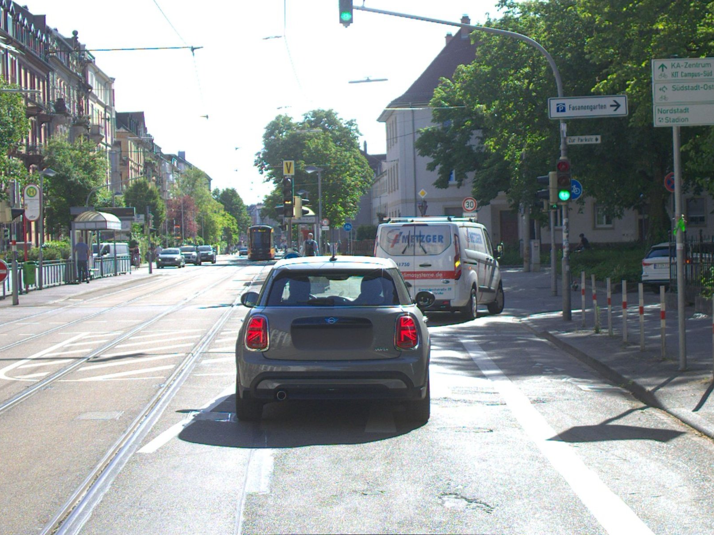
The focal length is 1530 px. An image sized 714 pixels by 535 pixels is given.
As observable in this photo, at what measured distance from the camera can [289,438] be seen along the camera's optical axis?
11998 millimetres

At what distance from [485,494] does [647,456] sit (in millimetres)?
2339

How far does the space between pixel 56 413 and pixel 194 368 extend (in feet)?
16.4

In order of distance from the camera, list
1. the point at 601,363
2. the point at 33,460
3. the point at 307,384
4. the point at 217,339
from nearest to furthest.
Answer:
the point at 33,460 < the point at 307,384 < the point at 601,363 < the point at 217,339

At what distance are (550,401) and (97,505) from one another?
7.16m

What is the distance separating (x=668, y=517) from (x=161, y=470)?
338 cm

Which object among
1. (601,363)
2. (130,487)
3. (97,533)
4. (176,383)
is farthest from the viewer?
(601,363)

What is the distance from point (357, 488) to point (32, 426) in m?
4.07

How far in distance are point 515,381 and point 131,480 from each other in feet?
26.3

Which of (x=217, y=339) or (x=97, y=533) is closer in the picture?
(x=97, y=533)

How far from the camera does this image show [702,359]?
18043 mm

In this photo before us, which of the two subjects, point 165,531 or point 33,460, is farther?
point 33,460

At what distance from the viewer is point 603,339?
72.5ft

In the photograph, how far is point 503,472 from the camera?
10.2m

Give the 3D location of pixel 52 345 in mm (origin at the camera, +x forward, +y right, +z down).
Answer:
(22475, -4469, 1139)

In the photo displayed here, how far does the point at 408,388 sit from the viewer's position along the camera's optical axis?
1251 cm

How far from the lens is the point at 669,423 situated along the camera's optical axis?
1337 cm

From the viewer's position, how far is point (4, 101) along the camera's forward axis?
236 feet

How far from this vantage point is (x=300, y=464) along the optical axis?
1050 cm

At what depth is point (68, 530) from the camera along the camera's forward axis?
8.09 meters

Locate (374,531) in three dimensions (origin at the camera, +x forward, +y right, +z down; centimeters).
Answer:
(797, 9, 137)

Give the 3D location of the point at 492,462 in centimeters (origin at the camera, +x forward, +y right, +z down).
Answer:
(1073, 95, 136)

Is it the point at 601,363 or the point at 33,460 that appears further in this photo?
the point at 601,363
